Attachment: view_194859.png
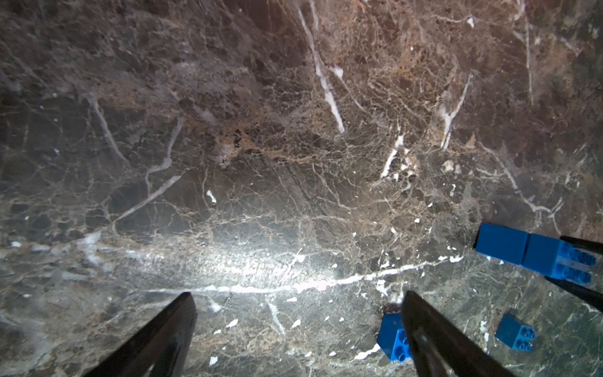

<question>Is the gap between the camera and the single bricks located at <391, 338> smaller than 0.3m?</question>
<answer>Yes</answer>
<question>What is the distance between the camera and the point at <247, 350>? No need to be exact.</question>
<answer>0.17m</answer>
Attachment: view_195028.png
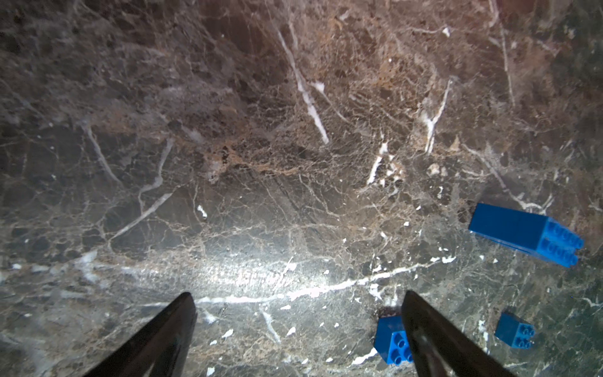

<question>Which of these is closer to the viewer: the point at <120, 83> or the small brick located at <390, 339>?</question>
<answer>The point at <120, 83></answer>
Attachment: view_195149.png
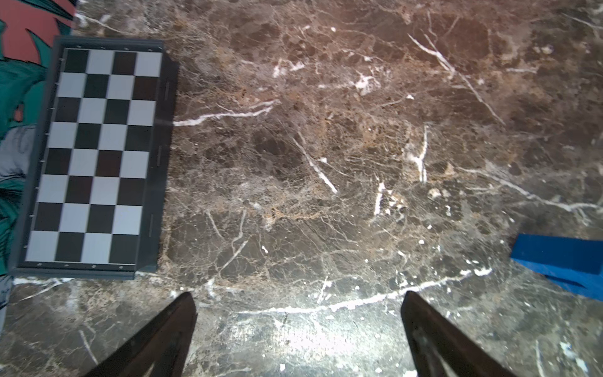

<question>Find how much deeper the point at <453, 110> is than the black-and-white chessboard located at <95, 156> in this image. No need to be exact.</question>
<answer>0.05m</answer>
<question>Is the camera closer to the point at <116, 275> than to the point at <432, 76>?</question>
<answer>Yes</answer>
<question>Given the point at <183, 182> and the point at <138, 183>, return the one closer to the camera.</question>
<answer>The point at <138, 183></answer>
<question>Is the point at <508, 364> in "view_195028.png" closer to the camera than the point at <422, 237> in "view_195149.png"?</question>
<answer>No</answer>
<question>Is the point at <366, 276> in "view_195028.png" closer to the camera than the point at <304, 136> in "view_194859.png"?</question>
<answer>No</answer>
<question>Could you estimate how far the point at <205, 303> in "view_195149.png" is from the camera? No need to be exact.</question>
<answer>0.24m</answer>
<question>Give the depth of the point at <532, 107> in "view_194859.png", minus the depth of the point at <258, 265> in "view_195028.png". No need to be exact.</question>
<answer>0.07m</answer>
